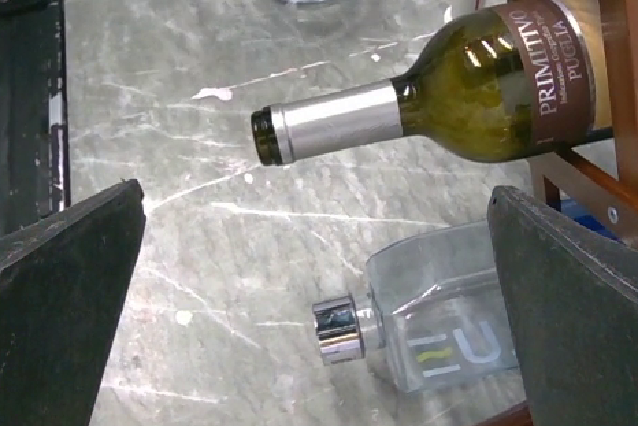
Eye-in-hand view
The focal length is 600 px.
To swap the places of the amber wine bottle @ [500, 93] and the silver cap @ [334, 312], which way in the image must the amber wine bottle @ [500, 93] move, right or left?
left

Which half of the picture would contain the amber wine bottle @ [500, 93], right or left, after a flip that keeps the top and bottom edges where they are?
left

